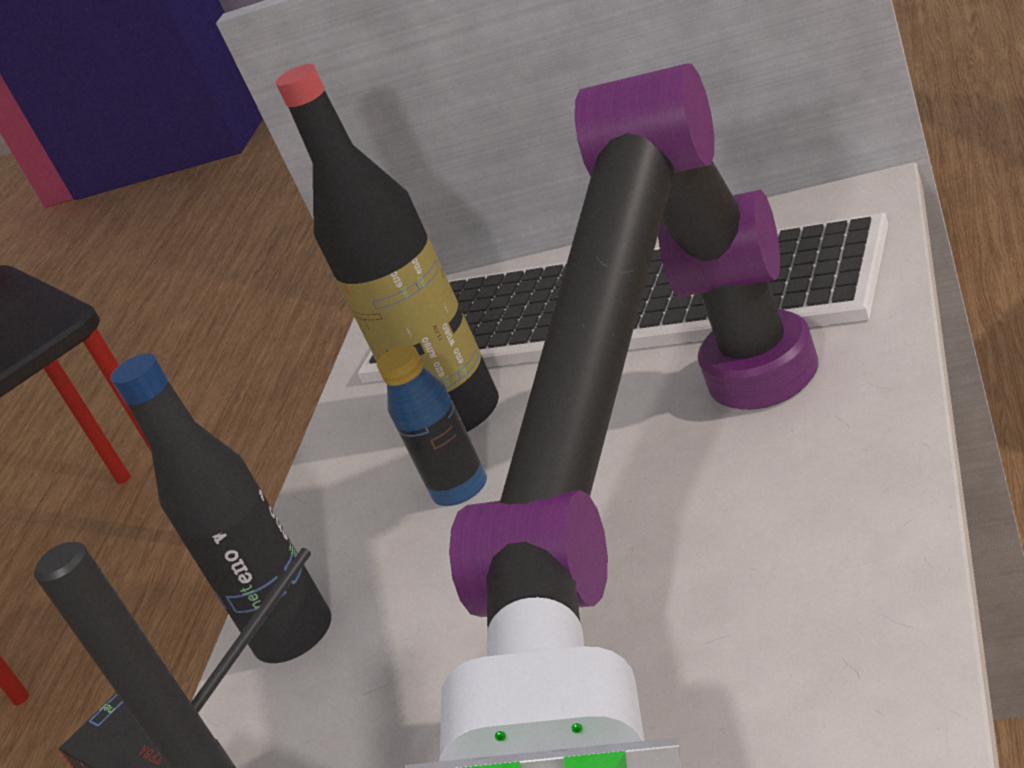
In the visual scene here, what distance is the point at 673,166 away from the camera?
2.928 ft

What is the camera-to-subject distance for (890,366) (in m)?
1.047

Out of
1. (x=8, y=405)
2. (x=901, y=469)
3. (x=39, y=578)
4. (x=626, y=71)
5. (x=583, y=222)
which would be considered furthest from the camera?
(x=8, y=405)

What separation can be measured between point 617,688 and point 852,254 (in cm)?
56.1

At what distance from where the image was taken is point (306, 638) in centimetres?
101.9

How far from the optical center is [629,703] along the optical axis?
2.237ft

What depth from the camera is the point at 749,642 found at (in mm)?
882

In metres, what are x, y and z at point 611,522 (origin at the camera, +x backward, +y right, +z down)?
(-1.018, 0.067, 0.093)

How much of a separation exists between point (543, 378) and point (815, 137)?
0.525 metres

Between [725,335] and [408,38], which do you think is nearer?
[725,335]

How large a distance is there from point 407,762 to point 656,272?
0.492 m

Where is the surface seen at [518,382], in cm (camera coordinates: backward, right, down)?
(-120.4, 0.5, -0.1)

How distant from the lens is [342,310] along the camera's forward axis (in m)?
2.980

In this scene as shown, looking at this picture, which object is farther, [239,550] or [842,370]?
[842,370]

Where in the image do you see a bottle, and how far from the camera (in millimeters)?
(384, 253), 1086 millimeters

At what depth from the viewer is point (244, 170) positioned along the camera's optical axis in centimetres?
380.7

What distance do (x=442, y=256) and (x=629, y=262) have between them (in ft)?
1.799

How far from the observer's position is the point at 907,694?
31.87 inches
